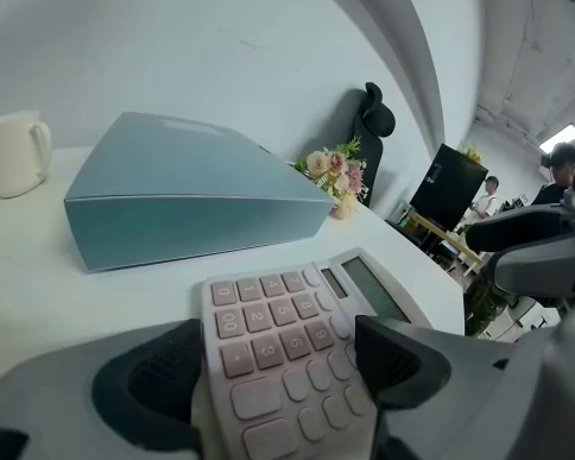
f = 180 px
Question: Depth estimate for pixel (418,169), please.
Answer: Approximately 76.7 inches.

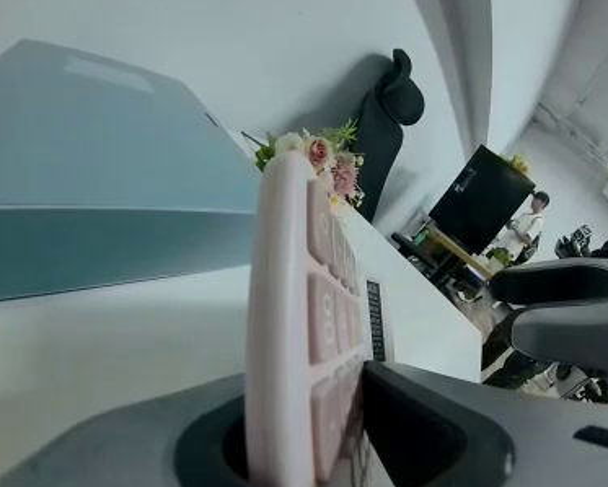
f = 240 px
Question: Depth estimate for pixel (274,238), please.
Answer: Approximately 2.5 inches.

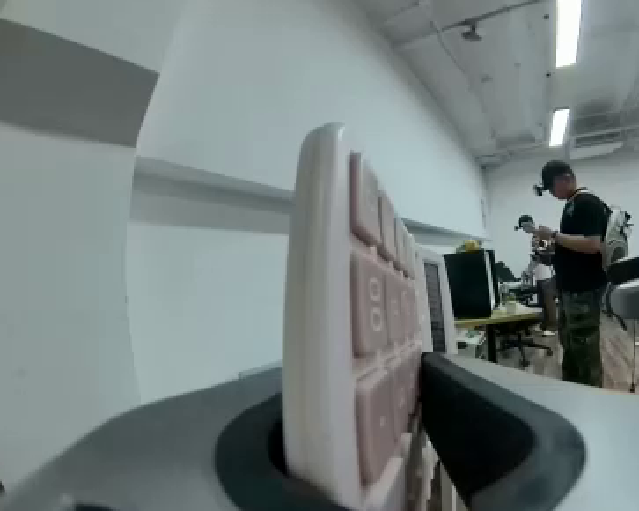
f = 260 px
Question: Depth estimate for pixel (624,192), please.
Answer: Approximately 97.8 inches.

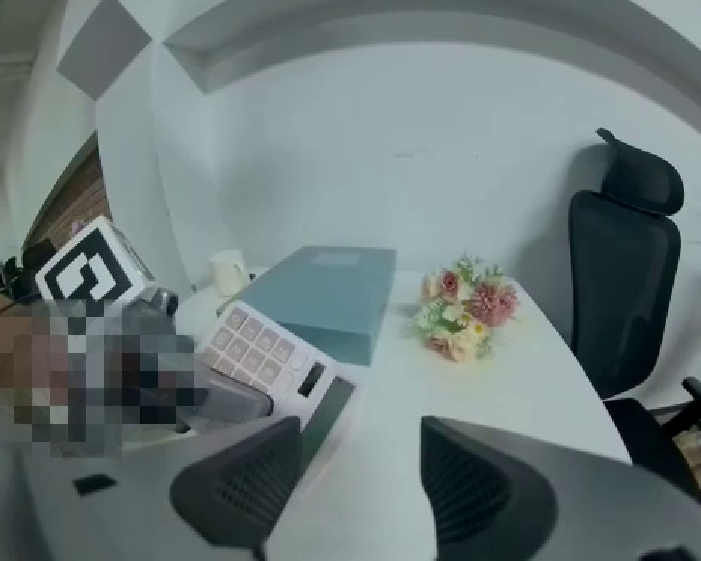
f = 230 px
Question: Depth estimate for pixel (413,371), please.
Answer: Approximately 10.8 inches.

